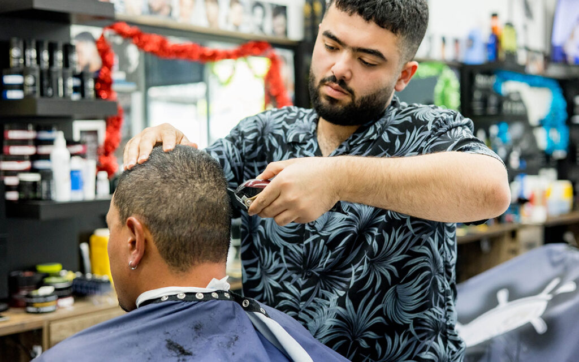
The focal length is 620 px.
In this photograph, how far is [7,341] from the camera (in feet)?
8.34

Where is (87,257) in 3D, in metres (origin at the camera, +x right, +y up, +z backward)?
(-0.98, -0.37, -3.02)

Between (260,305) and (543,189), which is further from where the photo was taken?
(543,189)

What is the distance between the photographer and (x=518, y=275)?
10.6 feet

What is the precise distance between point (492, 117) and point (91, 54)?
12.5 feet

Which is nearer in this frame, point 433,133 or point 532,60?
point 433,133

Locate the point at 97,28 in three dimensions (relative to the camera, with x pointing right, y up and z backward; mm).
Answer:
(-982, 780, -3195)

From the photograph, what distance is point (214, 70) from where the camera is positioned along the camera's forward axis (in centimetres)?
402

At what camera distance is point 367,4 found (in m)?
1.50

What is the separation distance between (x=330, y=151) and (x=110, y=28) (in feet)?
6.78

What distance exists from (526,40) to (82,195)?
18.0ft

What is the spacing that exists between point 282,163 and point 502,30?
504 centimetres

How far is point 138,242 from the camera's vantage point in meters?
1.29

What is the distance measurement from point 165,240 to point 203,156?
22cm

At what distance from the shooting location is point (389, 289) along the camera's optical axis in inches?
60.0

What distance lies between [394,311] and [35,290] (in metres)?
1.67

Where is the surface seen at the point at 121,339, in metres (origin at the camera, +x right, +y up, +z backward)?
(-0.34, -0.32, -1.26)

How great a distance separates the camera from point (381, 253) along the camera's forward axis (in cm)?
153

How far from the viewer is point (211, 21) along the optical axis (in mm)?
3850

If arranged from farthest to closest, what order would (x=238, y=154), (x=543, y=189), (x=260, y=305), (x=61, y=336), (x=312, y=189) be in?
(x=543, y=189) → (x=61, y=336) → (x=238, y=154) → (x=260, y=305) → (x=312, y=189)

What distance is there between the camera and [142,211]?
4.25ft

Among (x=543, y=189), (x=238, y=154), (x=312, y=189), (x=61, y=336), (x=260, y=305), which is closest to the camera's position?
(x=312, y=189)

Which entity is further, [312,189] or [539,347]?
[539,347]
